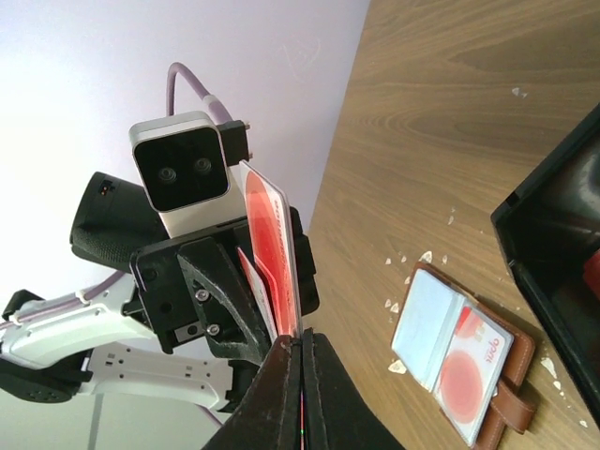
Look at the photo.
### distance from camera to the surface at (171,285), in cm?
19.9 centimeters

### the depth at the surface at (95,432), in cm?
94.2 centimeters

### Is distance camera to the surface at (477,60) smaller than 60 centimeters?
Yes

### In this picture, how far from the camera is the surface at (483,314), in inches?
11.1 inches

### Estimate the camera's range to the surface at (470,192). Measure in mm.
340 millimeters

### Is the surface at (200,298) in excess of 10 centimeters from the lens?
Yes

